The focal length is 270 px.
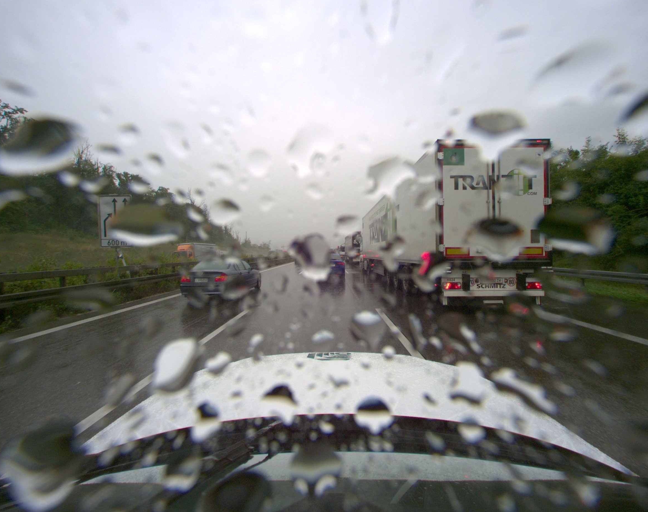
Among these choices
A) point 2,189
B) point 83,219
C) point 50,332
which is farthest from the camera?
point 2,189

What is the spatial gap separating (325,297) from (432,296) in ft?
30.5

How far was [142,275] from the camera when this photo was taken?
1080 cm

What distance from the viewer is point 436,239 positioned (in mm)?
5909

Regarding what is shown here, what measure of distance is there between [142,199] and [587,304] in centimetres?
1403

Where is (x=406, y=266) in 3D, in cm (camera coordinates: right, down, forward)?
(193, 23, 626)

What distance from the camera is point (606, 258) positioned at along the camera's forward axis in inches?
500

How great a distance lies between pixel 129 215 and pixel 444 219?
11.2m

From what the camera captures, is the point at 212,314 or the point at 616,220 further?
the point at 616,220

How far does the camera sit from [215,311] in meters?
7.80

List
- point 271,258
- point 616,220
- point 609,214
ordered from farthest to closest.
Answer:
point 271,258, point 609,214, point 616,220

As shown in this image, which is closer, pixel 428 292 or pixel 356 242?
pixel 428 292

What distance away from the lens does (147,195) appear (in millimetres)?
10758

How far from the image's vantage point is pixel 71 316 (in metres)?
7.15

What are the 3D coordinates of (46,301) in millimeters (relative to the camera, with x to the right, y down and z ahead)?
(-7435, 1209, 7309)

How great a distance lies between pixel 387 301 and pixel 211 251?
5.16 m

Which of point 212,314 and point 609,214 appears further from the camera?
point 609,214

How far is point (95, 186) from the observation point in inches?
396

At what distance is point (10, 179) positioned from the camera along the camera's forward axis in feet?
138

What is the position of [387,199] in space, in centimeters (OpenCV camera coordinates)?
(267, -235, 1114)

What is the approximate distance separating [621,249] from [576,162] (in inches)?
344

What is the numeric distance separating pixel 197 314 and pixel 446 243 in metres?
6.86

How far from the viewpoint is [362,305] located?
3052cm
